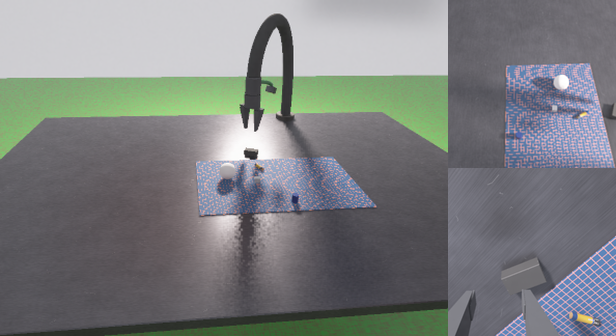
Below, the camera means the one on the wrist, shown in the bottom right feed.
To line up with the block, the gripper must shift right.
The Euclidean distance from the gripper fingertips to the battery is 168 mm.
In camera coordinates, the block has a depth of 216 mm.
